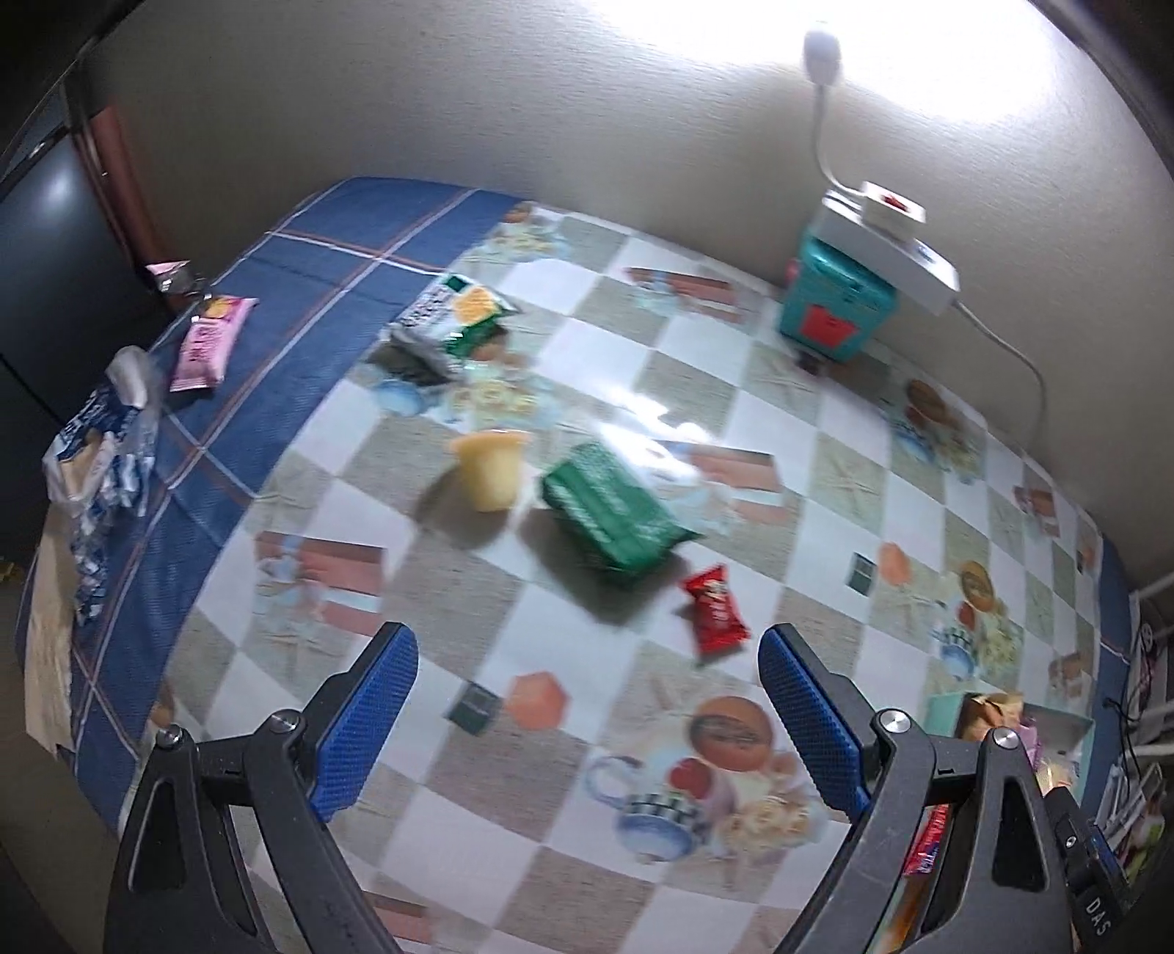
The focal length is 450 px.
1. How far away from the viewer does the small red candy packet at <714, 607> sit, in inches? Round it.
9 inches
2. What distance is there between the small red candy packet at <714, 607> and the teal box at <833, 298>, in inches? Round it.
9 inches
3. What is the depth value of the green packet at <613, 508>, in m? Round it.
0.23 metres
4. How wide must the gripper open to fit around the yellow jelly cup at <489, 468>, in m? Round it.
0.04 metres
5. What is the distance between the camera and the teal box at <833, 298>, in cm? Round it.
27 centimetres
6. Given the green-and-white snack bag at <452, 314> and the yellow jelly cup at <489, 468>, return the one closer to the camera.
the yellow jelly cup
